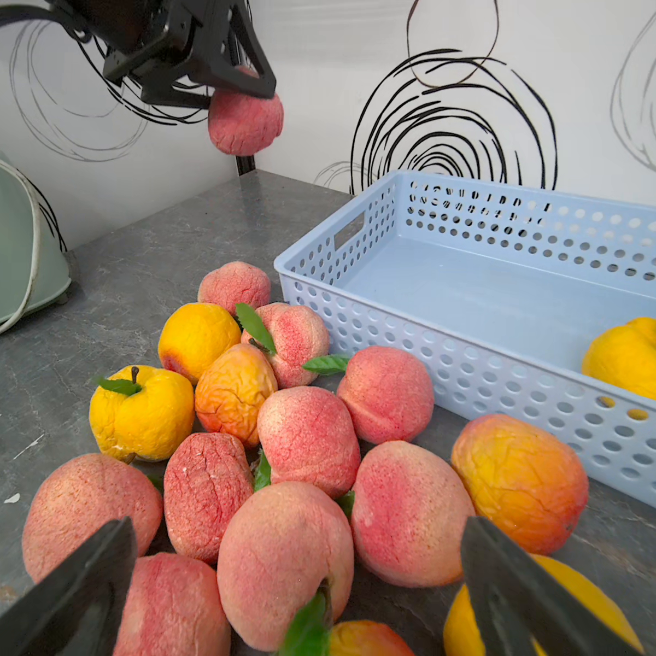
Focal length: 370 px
**Going from the basket seen at [485, 276] to the red peach seen at [95, 490], what are the camera-frame left/right, up/down and forward/back distances? Use cm. Count right and up and forward as positive.**
[-32.3, -13.6, -21.1]

**To place the red peach seen at [95, 490] at the pink peach seen at [288, 540], which direction across the image would it travel, left or right?**
right

**Compared with the basket seen at [485, 276], is the pink peach seen at [288, 540] closer to the camera or farther from it?**
closer

**For grasp planning: is the width of the pink peach seen at [288, 540] more than 3 cm?**
Yes.

